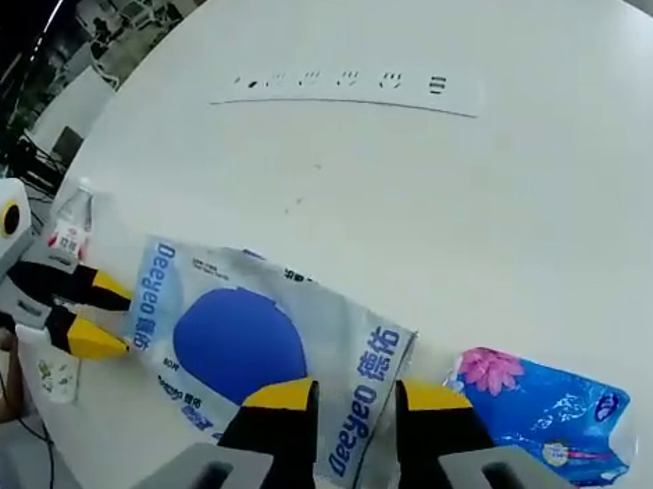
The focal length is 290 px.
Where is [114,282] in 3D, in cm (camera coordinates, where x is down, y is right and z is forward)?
(3.2, -18.8, 20.8)

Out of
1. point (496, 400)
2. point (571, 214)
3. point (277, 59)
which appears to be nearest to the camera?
point (496, 400)

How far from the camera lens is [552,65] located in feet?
0.63

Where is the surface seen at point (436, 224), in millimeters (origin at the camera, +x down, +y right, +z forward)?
(-13, 70, 177)

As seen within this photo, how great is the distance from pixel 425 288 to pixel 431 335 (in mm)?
28

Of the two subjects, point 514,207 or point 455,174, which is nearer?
point 514,207

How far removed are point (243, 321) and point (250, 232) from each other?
0.07 m

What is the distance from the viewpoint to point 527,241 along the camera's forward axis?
154 mm

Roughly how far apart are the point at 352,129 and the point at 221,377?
208mm

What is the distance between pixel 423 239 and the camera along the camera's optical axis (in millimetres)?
176

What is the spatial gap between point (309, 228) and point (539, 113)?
0.704 ft

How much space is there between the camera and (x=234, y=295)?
0.19 meters

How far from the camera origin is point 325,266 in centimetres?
19.0

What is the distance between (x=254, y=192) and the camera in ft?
0.75

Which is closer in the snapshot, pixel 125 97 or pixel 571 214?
pixel 571 214

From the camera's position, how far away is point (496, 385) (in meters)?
0.12

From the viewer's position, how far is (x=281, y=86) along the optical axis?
27.4 cm

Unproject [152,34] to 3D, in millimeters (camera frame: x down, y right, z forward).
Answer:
(-3058, -2638, 2879)

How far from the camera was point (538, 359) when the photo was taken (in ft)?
0.42

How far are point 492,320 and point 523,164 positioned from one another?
0.375 feet

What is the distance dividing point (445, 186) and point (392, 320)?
95mm

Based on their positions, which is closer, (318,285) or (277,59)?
(318,285)

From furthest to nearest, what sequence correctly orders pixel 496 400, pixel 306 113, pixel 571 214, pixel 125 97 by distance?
pixel 125 97 > pixel 306 113 > pixel 571 214 > pixel 496 400
